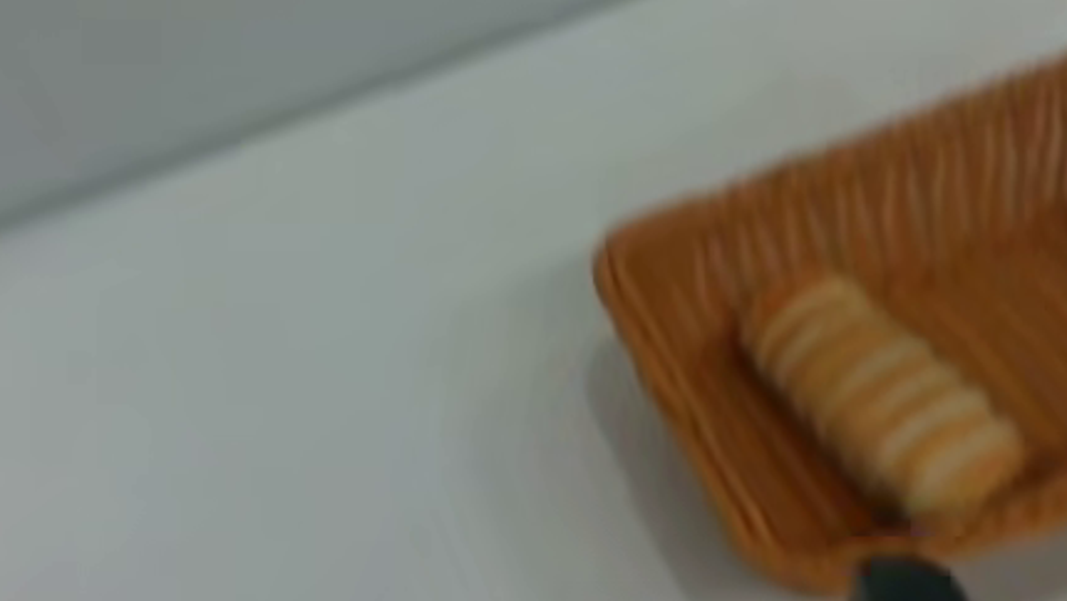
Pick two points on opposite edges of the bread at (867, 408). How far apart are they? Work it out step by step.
Actual span ≈ 6.3 cm
Edge pixels: (827, 449), (930, 346)
Span in pixels = √((930 − 827)² + (449 − 346)²) = 146 px
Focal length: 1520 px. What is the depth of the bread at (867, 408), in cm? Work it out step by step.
Distance = focal length × actual span / span in pixels = 1520 × 6.3 / 146 = 65.6 cm
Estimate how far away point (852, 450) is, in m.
0.646
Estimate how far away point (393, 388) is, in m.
0.725
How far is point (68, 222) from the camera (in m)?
0.808
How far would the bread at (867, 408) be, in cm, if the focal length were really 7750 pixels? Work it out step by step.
Distance = focal length × actual span / span in pixels = 7750 × 6.3 / 146 = 334.4 cm
